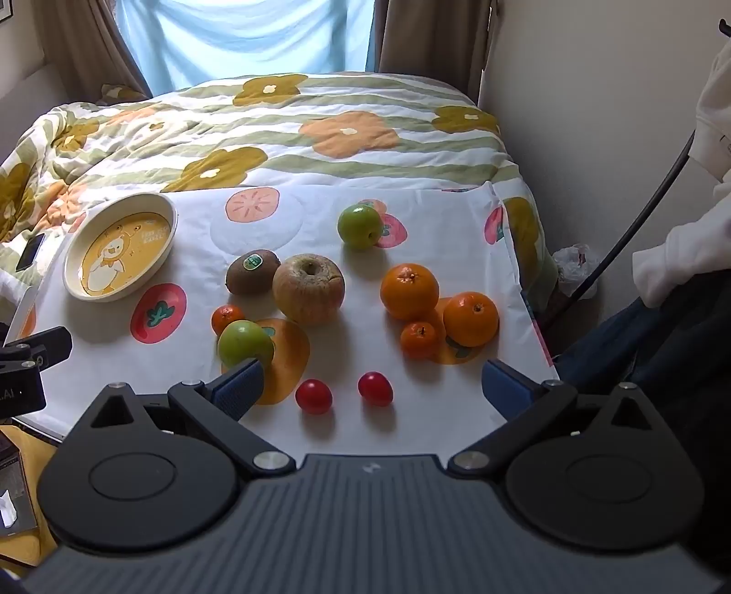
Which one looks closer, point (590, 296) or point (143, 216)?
point (143, 216)

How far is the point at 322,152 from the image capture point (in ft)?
2.802

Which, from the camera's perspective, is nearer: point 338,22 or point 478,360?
point 478,360

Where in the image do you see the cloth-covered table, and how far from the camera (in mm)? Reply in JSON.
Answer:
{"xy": [424, 425], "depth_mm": 296}

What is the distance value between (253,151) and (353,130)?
296 mm

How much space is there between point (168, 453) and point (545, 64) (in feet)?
4.053

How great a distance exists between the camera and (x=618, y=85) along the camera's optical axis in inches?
21.75

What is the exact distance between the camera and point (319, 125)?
943mm

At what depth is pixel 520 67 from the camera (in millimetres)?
976

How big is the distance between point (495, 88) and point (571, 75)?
1.709 feet

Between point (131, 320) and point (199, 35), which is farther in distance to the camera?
point (199, 35)

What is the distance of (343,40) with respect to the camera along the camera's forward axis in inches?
52.29

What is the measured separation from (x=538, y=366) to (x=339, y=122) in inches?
36.14

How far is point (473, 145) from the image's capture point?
0.879 m

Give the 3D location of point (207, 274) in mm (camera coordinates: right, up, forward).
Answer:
(-199, 9, 385)

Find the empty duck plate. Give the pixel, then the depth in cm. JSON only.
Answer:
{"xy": [119, 246], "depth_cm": 39.7}

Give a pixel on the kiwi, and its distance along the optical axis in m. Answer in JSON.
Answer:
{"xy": [252, 271], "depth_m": 0.350}

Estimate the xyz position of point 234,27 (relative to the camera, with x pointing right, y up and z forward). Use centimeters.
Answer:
(-63.7, 120.5, 118.0)

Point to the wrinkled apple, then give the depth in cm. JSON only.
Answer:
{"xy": [308, 287], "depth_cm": 31.0}

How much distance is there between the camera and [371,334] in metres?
0.352

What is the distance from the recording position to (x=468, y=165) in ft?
2.721
